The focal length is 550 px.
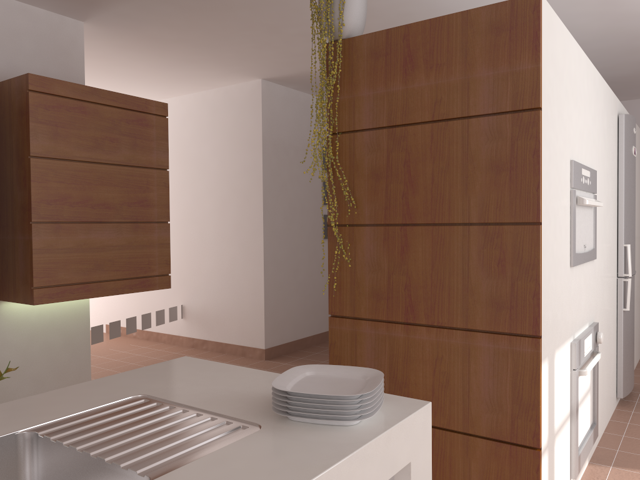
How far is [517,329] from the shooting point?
1994mm

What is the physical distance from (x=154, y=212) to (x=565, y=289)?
2.42m

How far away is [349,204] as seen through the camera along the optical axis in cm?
238

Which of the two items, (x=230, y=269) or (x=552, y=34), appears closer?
(x=552, y=34)

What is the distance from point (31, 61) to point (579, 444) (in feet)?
11.6

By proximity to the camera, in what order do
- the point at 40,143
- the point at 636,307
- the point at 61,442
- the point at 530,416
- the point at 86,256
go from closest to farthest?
the point at 61,442 < the point at 530,416 < the point at 40,143 < the point at 86,256 < the point at 636,307

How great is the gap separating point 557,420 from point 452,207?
94cm

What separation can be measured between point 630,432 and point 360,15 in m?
2.73

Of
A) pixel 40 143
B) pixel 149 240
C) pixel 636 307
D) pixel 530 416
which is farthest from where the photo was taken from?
pixel 636 307

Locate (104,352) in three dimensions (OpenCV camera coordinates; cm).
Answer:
(-208, 108, 534)

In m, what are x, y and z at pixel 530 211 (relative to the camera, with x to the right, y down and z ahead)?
(0.74, -0.10, 1.95)

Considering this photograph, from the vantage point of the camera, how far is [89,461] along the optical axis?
1003mm

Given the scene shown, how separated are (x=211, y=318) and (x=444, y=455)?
3.51 meters

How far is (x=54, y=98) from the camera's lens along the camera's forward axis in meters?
2.96

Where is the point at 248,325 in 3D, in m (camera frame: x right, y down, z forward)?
(-0.65, 0.78, 5.06)

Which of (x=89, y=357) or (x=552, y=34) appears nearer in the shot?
(x=552, y=34)

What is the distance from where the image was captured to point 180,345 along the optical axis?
558 cm

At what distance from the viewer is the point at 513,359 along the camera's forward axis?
6.58ft

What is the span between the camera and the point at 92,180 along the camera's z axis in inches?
124

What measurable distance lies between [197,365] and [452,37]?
1502 mm

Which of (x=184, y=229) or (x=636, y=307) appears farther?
(x=184, y=229)

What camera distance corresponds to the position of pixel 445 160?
2.13m

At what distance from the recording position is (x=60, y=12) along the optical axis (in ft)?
11.0
